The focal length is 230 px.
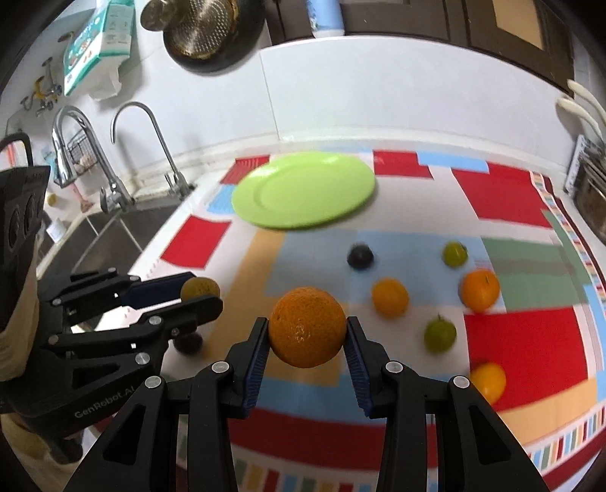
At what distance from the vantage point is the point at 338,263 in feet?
0.80

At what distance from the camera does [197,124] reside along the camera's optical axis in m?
0.42

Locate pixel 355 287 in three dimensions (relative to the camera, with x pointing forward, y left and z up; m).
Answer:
(0.219, -0.047, -0.026)

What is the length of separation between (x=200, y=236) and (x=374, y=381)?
0.31m

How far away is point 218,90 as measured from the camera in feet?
1.18

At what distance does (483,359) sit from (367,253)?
0.15 meters

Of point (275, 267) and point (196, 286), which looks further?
point (275, 267)

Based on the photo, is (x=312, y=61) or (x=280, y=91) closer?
(x=312, y=61)

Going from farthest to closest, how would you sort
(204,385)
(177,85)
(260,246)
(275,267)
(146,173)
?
(146,173)
(177,85)
(260,246)
(275,267)
(204,385)

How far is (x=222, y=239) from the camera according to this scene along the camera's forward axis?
303 millimetres

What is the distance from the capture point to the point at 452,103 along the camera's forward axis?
0.955 feet

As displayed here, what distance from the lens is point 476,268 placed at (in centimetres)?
20.6

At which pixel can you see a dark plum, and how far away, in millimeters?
[360,256], 218 millimeters

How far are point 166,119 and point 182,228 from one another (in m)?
0.34

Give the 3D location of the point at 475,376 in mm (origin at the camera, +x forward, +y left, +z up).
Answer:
(121, -122, -84)

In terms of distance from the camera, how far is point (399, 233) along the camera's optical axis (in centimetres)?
25.9

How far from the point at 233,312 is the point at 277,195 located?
19.9 cm

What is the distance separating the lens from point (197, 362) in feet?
0.61
